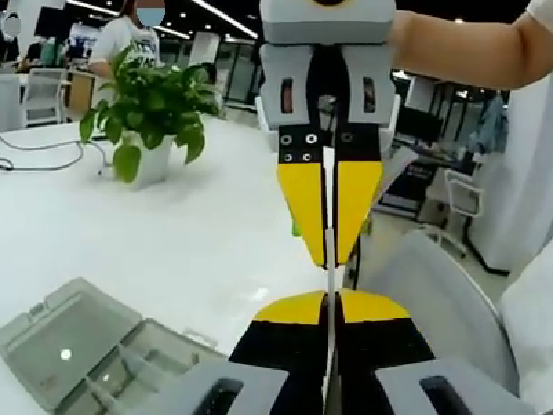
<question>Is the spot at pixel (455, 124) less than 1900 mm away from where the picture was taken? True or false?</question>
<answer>False</answer>
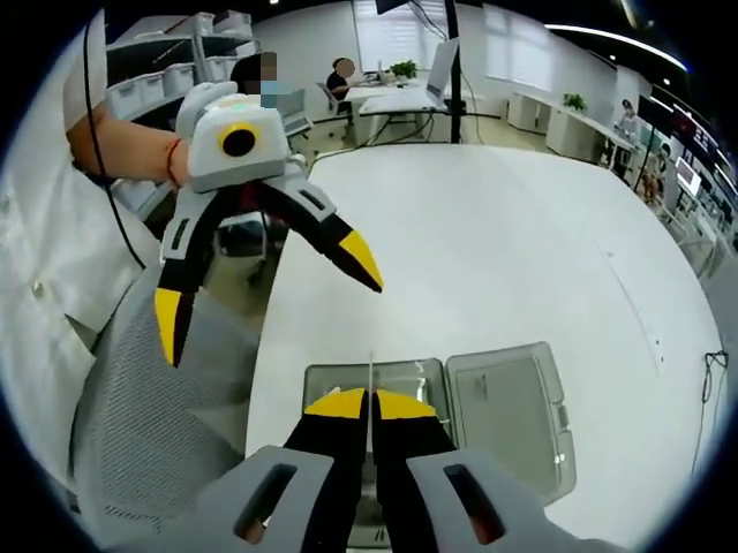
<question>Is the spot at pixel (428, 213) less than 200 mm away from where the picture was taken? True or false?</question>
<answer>False</answer>
